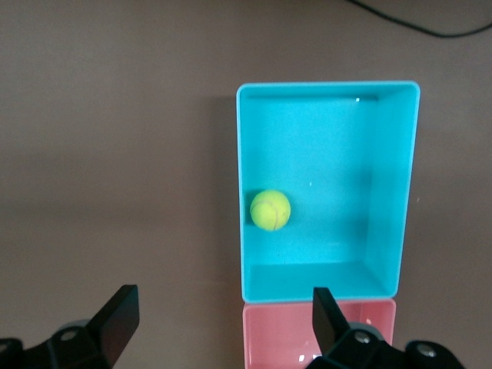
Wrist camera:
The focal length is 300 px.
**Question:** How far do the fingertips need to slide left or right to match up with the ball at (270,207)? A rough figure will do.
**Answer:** It's 5 centimetres to the right.

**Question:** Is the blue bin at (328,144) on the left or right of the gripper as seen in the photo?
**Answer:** It's right for the blue bin at (328,144).

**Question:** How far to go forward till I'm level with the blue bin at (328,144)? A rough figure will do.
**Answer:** About 34 centimetres, forward only.

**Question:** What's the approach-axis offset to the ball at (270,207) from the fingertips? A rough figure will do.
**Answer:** About 29 centimetres, forward only.

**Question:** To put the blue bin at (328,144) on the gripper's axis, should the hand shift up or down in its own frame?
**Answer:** Go up.

